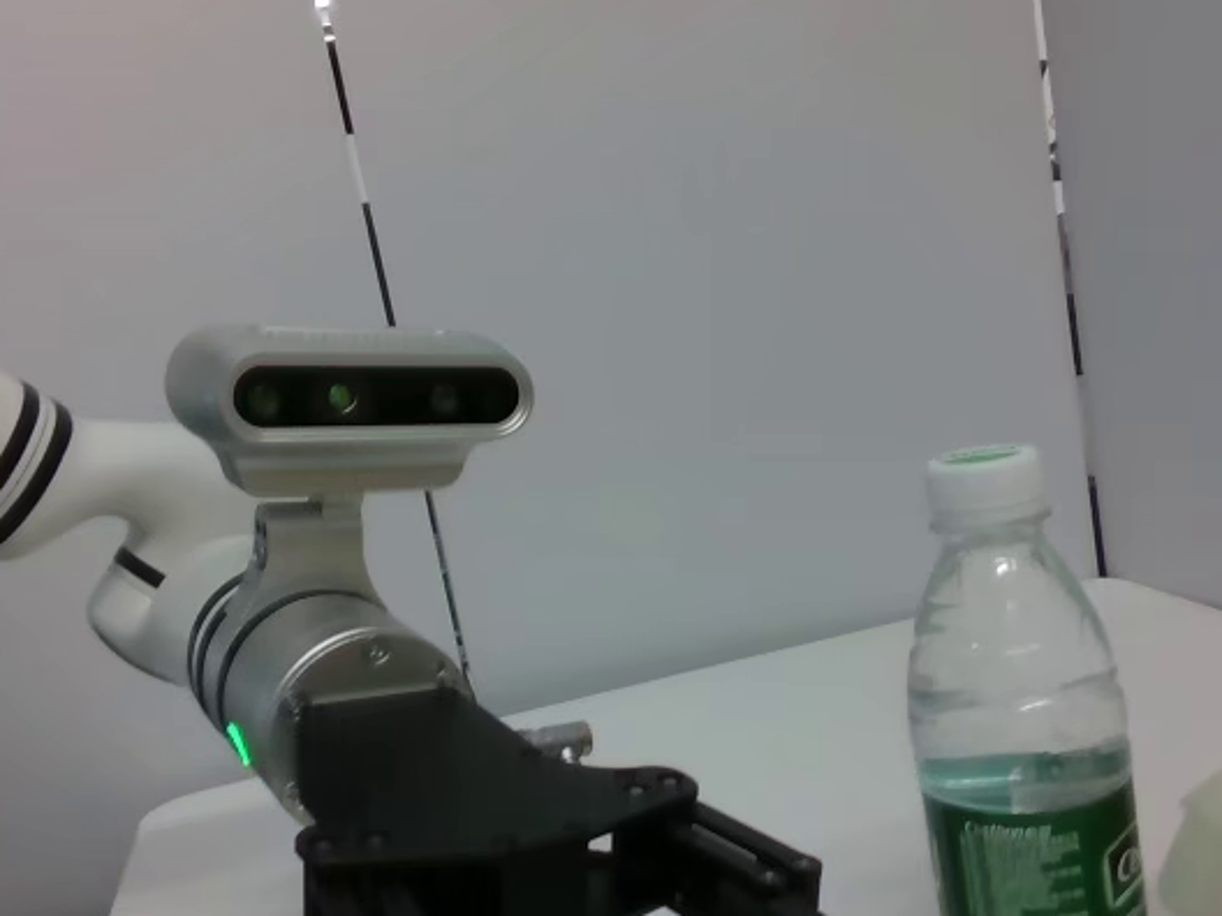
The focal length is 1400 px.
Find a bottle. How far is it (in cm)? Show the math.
Position in the image: (1024, 792)
Endpoints: (917, 773), (1128, 741)
Apparent size = √((1128 - 917)² + (773 - 741)²) = 213 px
Real size ≈ 5.8 cm
Distance = focal length × real size / apparent size = 1400 × 5.8 / 213 = 38.1 cm
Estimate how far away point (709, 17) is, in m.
0.774
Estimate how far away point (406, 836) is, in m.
0.275
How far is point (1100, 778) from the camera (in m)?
0.386
